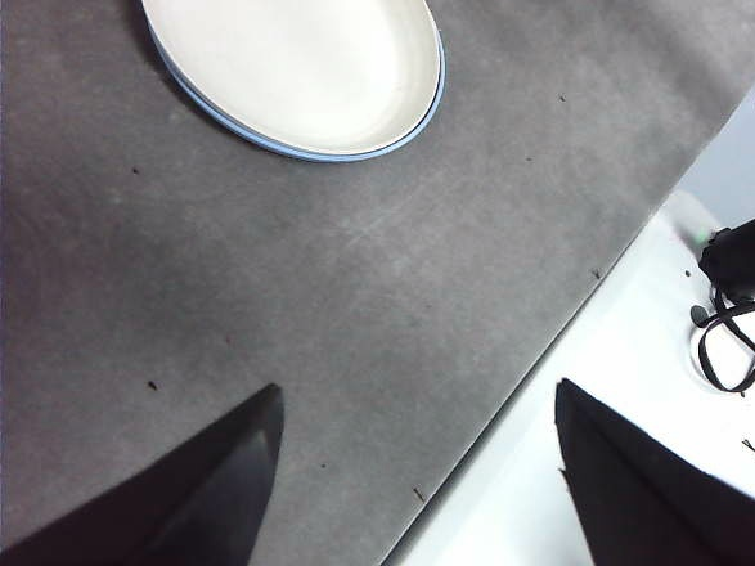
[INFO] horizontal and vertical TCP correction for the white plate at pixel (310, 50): Left 0.078 meters, up 0.064 meters
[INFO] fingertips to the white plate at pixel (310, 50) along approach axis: 0.329 meters
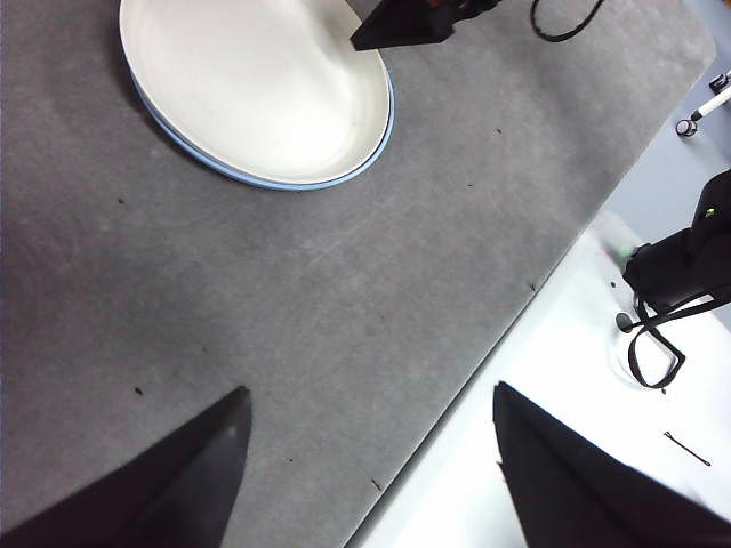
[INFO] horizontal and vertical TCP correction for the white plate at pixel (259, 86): Left 0.090 meters, up 0.067 meters
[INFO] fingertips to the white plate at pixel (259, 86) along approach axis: 0.325 meters
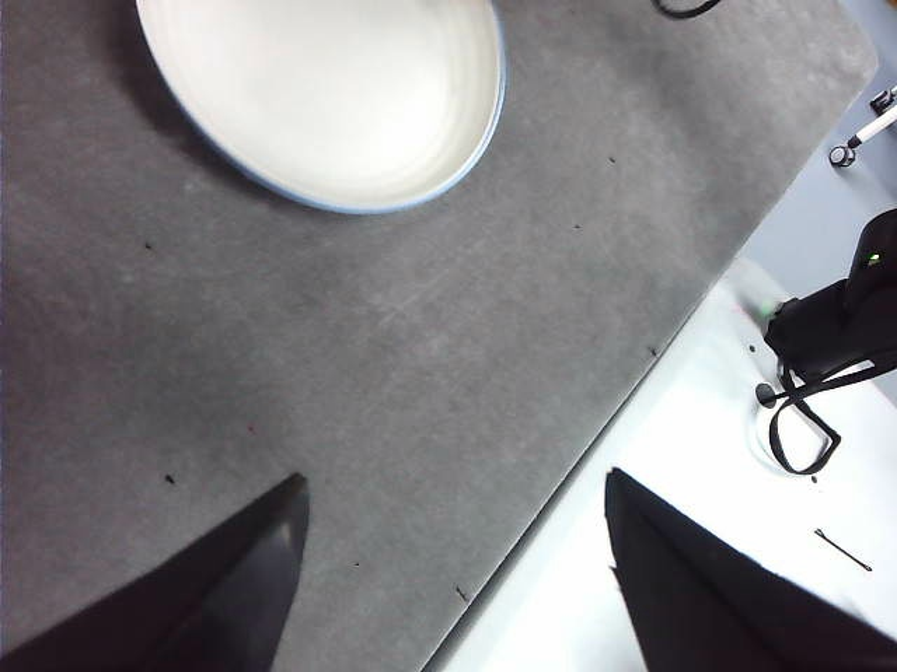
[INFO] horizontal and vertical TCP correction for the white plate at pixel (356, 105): Left 0.067 meters, up 0.067 meters
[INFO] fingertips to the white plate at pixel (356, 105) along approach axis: 0.335 meters
